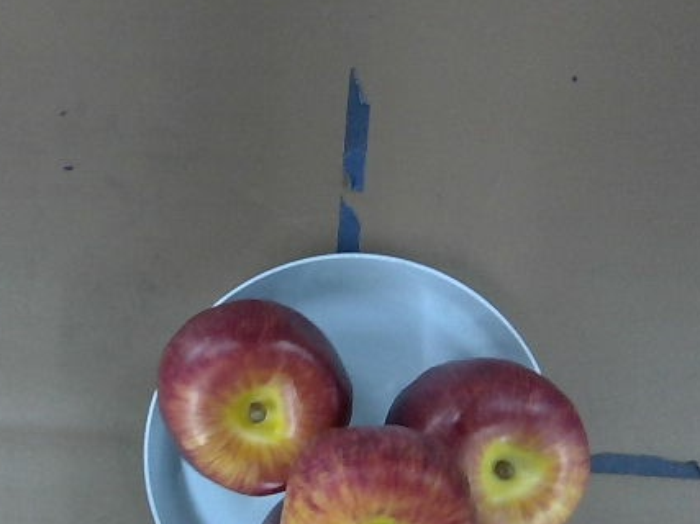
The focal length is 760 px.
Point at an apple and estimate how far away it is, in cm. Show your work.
Location: (510, 426)
Opposite edges: (442, 364), (563, 523)
Apparent size = √((563 - 442)² + (523 - 364)²) = 200 px
Real size ≈ 7.5 cm
Distance from the camera = focal length × real size / apparent size = 760 × 7.5 / 200 = 28.5 cm
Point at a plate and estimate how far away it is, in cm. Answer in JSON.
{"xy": [397, 316], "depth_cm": 34.2}
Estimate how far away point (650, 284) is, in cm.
34.6
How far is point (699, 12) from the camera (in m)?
0.332
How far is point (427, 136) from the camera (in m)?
0.337
